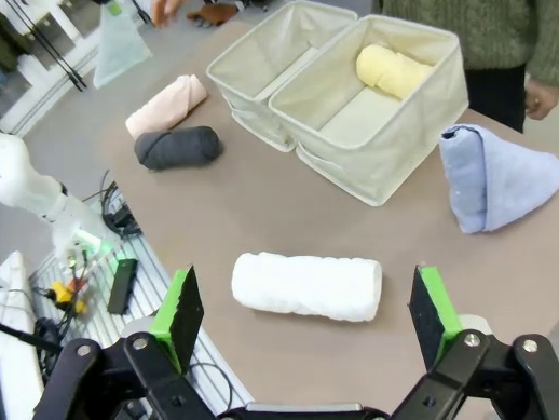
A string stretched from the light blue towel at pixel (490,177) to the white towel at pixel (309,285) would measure 26.7 centimeters.
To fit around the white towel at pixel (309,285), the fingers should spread 8.2 centimeters.
